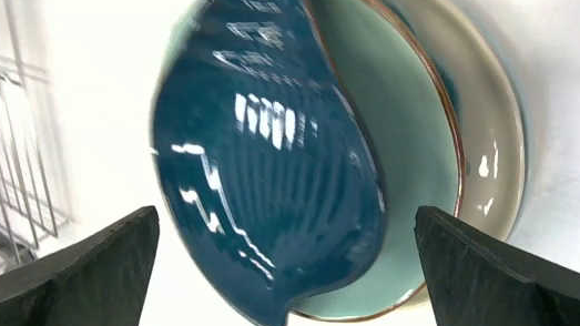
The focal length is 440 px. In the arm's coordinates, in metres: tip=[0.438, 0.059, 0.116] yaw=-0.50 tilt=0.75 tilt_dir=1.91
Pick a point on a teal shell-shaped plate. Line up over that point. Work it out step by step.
Teal shell-shaped plate: at (264, 125)
Where the gripper would land: (350, 168)
Error right in the image: about -0.051 m
Error up in the image: about 0.008 m
Image right, in the arm's axes = (cos(yaw), sin(yaw)) = (cos(-0.50), sin(-0.50)) = (0.878, -0.479)
Image up, in the arm's axes = (-sin(yaw), cos(yaw)) = (0.479, 0.878)
Move = error right * image right + error up * image up = -0.051 * (0.878, -0.479) + 0.008 * (0.479, 0.878) = (-0.041, 0.031) m
Goal = tip + move = (0.438, 0.059) + (-0.041, 0.031) = (0.397, 0.090) m
Length of the move = sqrt((-0.041)^2 + 0.031^2) = 0.051 m
Lined up before moving (within 0.02 m)? 0.051 >= 0.02, so no
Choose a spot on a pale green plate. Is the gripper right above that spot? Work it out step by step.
Pale green plate: at (407, 135)
Where the gripper would land: (350, 168)
Error right in the image: about 0.017 m
Error up in the image: about 0.011 m
Image right, in the arm's axes = (cos(yaw), sin(yaw)) = (cos(-0.50), sin(-0.50)) = (0.878, -0.479)
Image up, in the arm's axes = (-sin(yaw), cos(yaw)) = (0.479, 0.878)
Move = error right * image right + error up * image up = 0.017 * (0.878, -0.479) + 0.011 * (0.479, 0.878) = (0.020, 0.002) m
Goal = tip + move = (0.438, 0.059) + (0.020, 0.002) = (0.458, 0.061) m
Length of the move = sqrt(0.020^2 + 0.002^2) = 0.02010 m
Lined up (within 0.02 m)? 0.02010 >= 0.02, so no
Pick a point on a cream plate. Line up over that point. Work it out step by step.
Cream plate: at (490, 148)
Where the gripper would land: (350, 168)
Error right in the image: about 0.046 m
Error up in the image: about 0.000 m
Image right, in the arm's axes = (cos(yaw), sin(yaw)) = (cos(-0.50), sin(-0.50)) = (0.878, -0.479)
Image up, in the arm's axes = (-sin(yaw), cos(yaw)) = (0.479, 0.878)
Move = error right * image right + error up * image up = 0.046 * (0.878, -0.479) + 0.000 * (0.479, 0.878) = (0.040, -0.022) m
Goal = tip + move = (0.438, 0.059) + (0.040, -0.022) = (0.478, 0.037) m
Length of the move = sqrt(0.040^2 + (-0.022)^2) = 0.046 m
Lined up before moving (within 0.02 m)? 0.046 >= 0.02, so no
